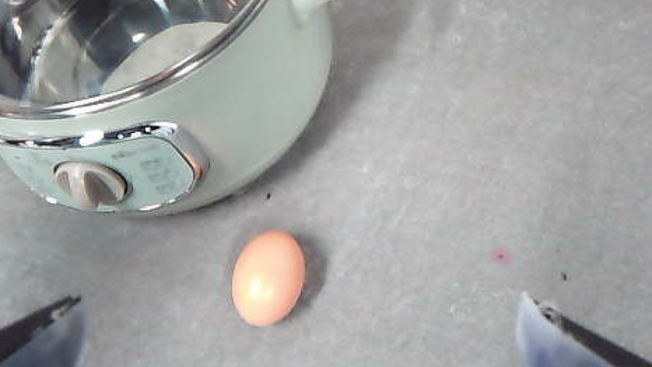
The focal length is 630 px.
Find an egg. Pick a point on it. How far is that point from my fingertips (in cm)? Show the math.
Where the fingertips would meet: at (315, 313), depth: about 13.4 cm
Egg: at (270, 279), depth: about 36.7 cm
Ahead = object depth - fingertip depth = 36.7 - 13.4 = 23.3 cm
Right of the fingertips: about -2.6 cm
Down from the fingertips: about 2.5 cm
Straight-line distance = sqrt(ahead^2 + right^2 + down^2) = sqrt(23.3^2 + (-2.6)^2 + 2.5^2) = 23.6 cm
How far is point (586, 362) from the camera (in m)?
0.11
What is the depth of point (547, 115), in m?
0.42
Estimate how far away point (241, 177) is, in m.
0.40
